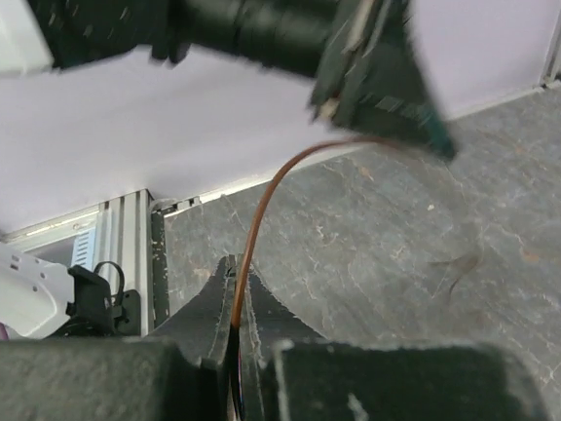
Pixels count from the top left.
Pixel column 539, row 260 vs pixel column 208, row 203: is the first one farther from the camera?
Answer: no
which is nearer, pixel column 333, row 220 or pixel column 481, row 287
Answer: pixel column 481, row 287
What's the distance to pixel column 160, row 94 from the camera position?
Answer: 24.0 inches
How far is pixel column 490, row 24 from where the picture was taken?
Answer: 26.3 inches
